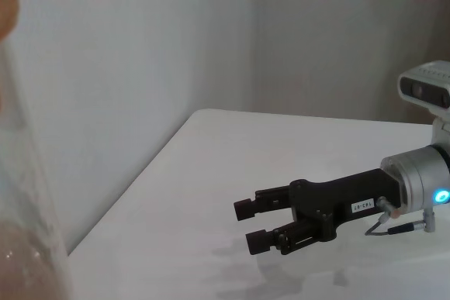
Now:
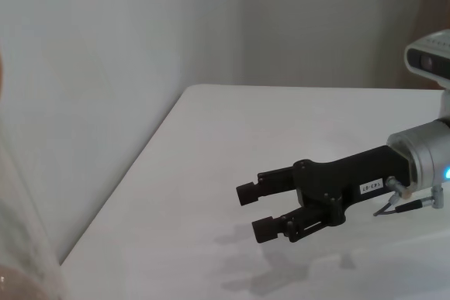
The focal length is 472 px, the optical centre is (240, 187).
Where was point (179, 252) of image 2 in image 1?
[177, 262]
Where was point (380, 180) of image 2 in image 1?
[371, 200]
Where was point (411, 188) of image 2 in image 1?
[401, 209]
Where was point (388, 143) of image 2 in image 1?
[381, 167]
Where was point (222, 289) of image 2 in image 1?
[216, 299]
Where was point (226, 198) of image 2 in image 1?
[225, 215]
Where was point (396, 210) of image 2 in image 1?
[388, 232]
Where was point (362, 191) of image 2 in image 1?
[354, 210]
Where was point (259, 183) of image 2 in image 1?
[256, 200]
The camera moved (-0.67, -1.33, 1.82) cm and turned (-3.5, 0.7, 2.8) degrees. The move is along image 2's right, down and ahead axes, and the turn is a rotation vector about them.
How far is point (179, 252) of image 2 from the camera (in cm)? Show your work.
In image 1: (177, 262)
Lens distortion: small
Corrected for the turn = (177, 262) rotated by (3.5, -0.7, -2.8) degrees = (175, 236)
Parallax in y = 236 - 252 = -16 px
Pixels from centre = 236 - 187 = 49 px
Depth = (focal length × move down - pixels from centre × move ahead) / parallax = (472 × (-1.33) - 49 × 1.82) / (-16) = (-627.76 - 89.18) / (-16) = -716.94 / (-16) = 44.8 cm
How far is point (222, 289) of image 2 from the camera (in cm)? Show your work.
In image 1: (216, 299)
Lens distortion: small
Corrected for the turn = (216, 299) rotated by (3.5, -0.7, -2.8) degrees = (215, 270)
Parallax in y = 270 - 289 = -19 px
Pixels from centre = 270 - 187 = 83 px
Depth = (focal length × move down - pixels from centre × move ahead) / parallax = (472 × (-1.33) - 83 × 1.82) / (-19) = (-627.76 - 151.06) / (-19) = -778.82 / (-19) = 41.0 cm
